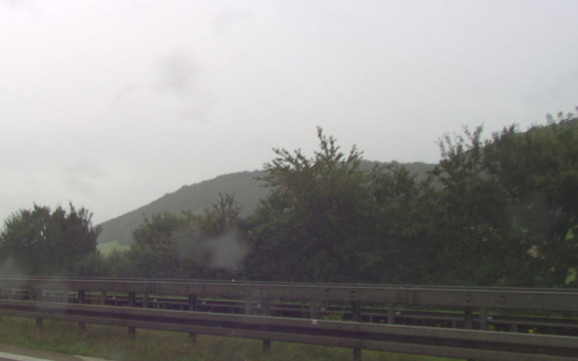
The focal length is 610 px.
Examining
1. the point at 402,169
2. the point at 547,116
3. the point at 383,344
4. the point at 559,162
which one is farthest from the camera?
the point at 402,169

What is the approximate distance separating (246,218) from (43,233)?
20482mm

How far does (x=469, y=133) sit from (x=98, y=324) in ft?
84.6

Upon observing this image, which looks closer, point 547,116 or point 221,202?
point 547,116

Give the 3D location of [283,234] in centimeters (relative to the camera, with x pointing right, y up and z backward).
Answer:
(-36, -309, -3597)

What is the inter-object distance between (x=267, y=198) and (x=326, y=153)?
20.5 feet

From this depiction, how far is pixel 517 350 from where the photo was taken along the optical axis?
258 inches

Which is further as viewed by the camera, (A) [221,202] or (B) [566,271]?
(A) [221,202]

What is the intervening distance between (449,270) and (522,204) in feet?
15.2

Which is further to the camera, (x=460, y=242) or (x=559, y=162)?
(x=460, y=242)

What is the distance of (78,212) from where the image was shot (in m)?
45.8

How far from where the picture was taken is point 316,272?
34039 mm

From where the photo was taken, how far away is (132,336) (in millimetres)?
9537

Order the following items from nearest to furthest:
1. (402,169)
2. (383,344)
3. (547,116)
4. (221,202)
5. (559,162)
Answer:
(383,344) → (559,162) → (547,116) → (402,169) → (221,202)

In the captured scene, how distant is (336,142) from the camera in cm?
3313

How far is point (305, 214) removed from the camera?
38323 mm

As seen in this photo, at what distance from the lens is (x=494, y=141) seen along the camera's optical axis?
3220 centimetres

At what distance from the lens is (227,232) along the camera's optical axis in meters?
38.4

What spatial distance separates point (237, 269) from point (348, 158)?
9.07m

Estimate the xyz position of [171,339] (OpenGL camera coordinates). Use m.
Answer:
(-1.91, -2.54, -9.71)

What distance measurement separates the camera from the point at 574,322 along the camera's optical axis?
9094mm

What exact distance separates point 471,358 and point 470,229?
25782 millimetres

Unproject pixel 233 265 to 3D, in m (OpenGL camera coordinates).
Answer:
(-3.42, -5.12, -37.91)
